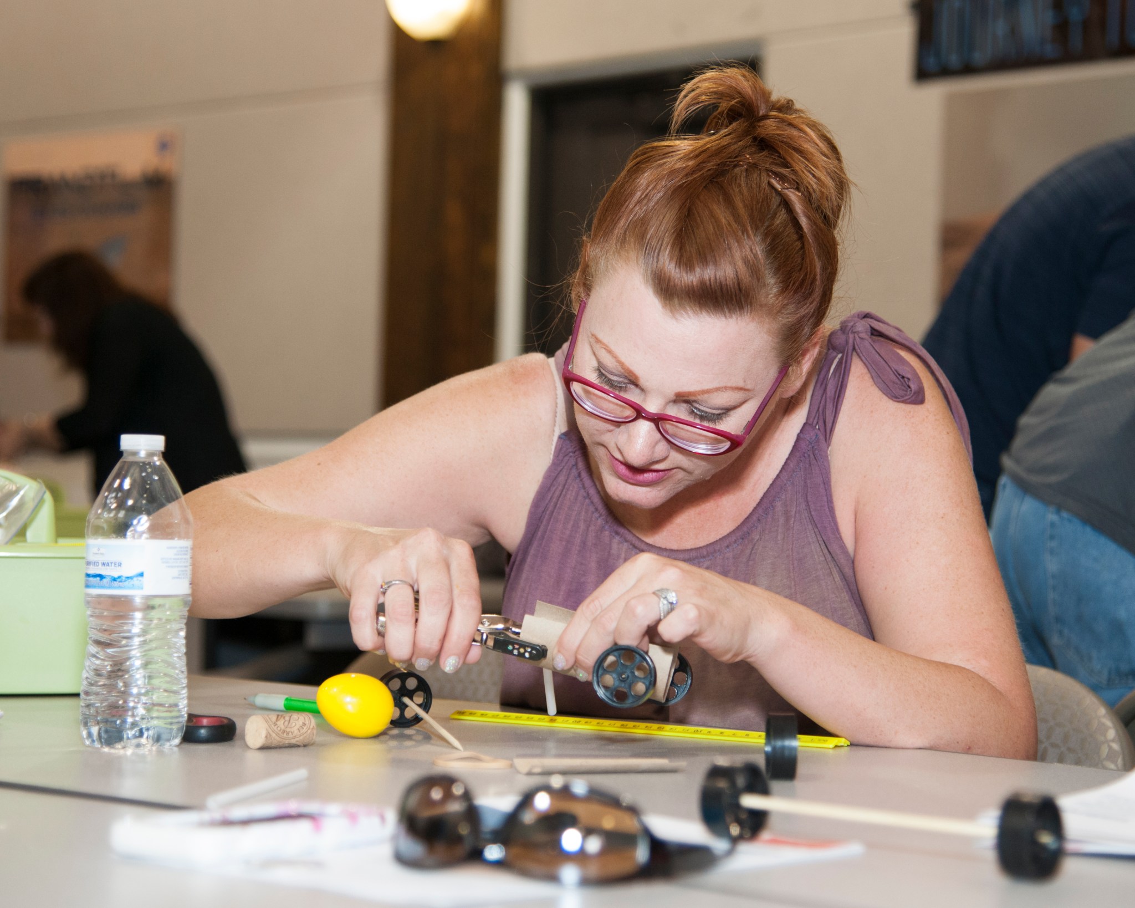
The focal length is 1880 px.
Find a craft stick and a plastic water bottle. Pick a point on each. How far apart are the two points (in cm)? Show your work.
Craft stick: pixel (867, 815), depth ≈ 96.7 cm
Plastic water bottle: pixel (136, 603), depth ≈ 125.5 cm
Difference in the image plane ≈ 45.0 cm
Depth difference = 125.5 − 96.7 = 28.8 cm
Total distance = √(difference in the image plane² + depth difference²) = √(45.0² + 28.8²) = 53.4 cm
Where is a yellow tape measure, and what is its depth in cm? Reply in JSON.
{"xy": [633, 727], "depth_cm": 128.2}
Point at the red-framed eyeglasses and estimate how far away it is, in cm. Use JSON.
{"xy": [660, 422], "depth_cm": 130.4}
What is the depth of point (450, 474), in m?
1.510
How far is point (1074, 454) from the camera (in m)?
1.620
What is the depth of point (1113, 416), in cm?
159.7
